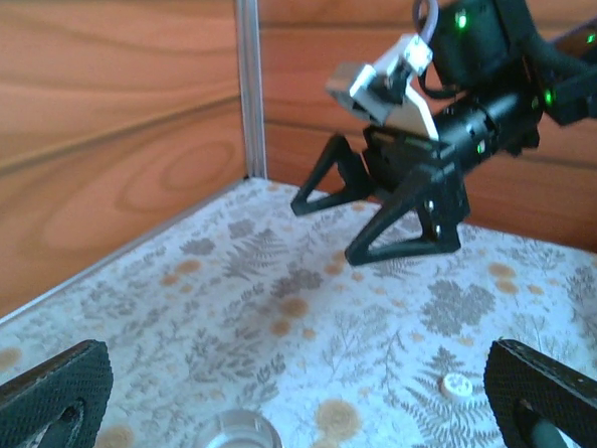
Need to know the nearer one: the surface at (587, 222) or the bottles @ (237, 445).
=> bottles @ (237, 445)
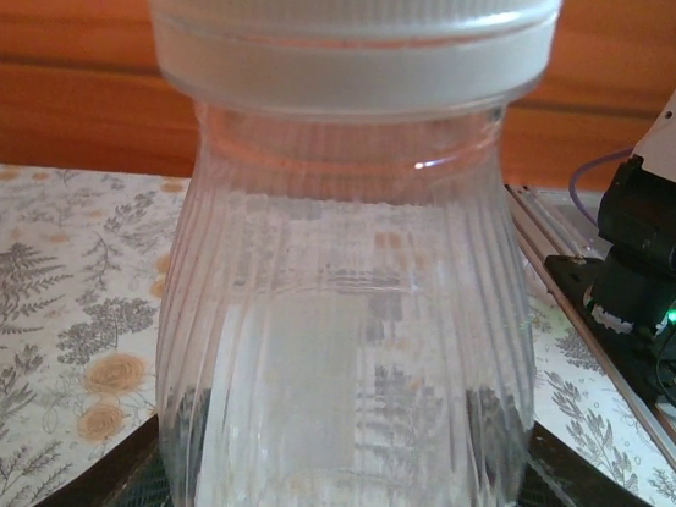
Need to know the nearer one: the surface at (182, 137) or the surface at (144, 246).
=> surface at (144, 246)
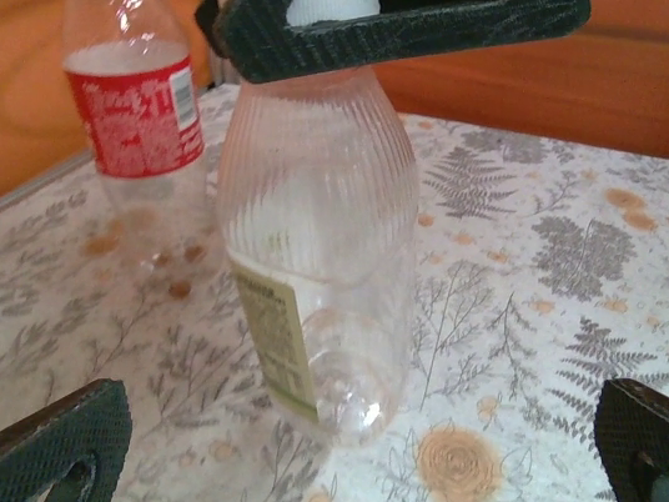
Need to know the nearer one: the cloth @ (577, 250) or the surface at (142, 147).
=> surface at (142, 147)
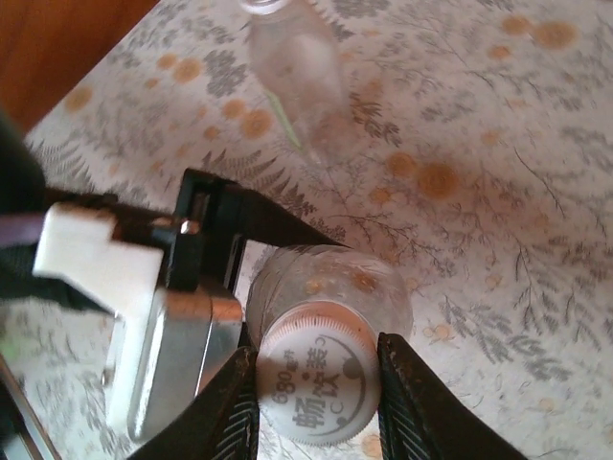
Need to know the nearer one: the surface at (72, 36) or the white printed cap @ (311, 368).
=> white printed cap @ (311, 368)
